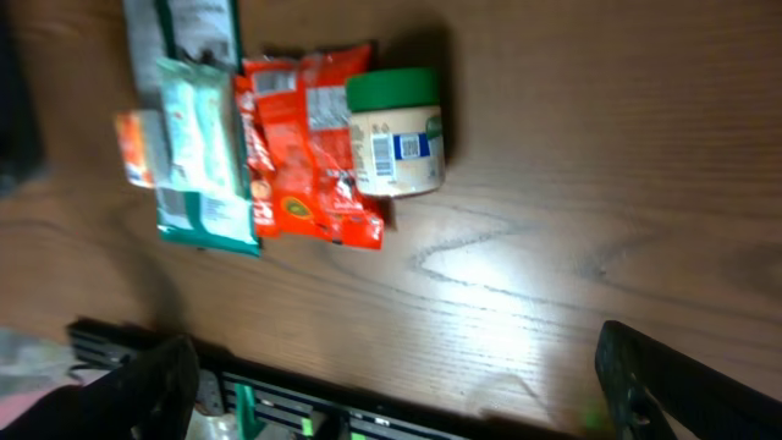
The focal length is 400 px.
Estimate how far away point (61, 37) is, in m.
0.434
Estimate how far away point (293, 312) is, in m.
0.426
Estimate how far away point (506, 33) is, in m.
0.274
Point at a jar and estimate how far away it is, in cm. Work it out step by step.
Position in the image: (392, 97)
Opposite edges: (389, 70), (402, 195)
Apparent size = √((402 − 389)² + (195 − 70)²) = 126 px
Real size ≈ 8.1 cm
Distance = focal length × real size / apparent size = 400 × 8.1 / 126 = 25.7 cm
